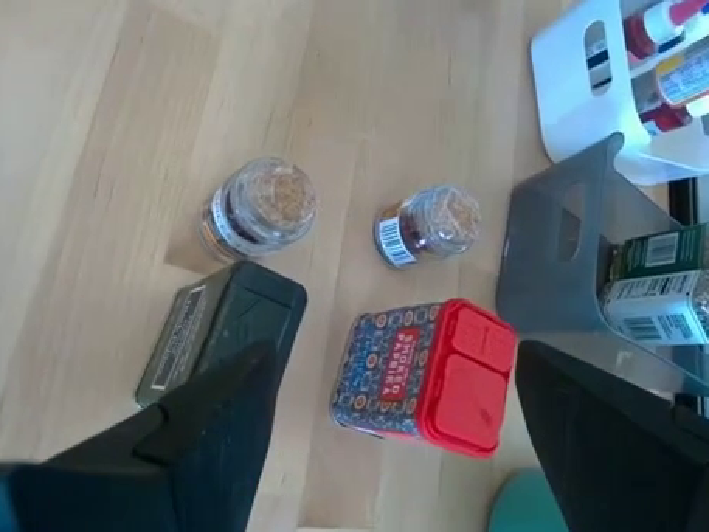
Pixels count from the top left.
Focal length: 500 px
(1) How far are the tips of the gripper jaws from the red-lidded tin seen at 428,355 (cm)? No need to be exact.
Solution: 12cm.
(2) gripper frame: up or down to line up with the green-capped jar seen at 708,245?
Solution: Down.
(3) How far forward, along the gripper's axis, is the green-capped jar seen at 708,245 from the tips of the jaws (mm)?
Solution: 267mm.
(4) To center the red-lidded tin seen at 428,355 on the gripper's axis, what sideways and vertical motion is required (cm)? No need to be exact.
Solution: Right by 2cm / down by 6cm.
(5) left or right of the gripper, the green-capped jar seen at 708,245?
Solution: Right.
